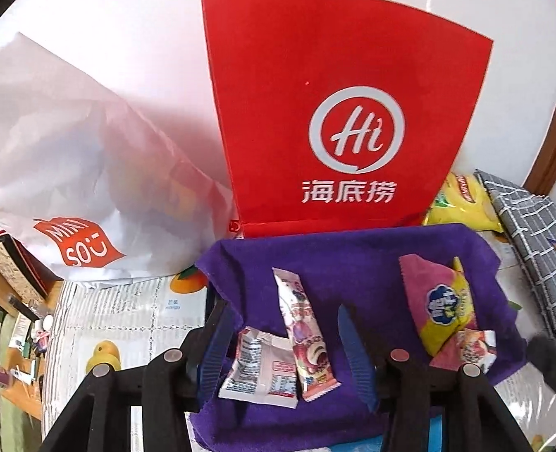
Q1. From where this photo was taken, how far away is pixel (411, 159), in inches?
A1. ~8.3 in.

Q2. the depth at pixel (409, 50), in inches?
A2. ~5.3 in.

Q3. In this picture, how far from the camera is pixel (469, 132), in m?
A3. ~0.319 m.

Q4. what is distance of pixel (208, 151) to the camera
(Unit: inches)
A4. ~12.5 in.

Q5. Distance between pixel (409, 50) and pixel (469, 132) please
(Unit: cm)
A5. ~29.4 cm.

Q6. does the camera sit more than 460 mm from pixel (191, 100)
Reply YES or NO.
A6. NO.

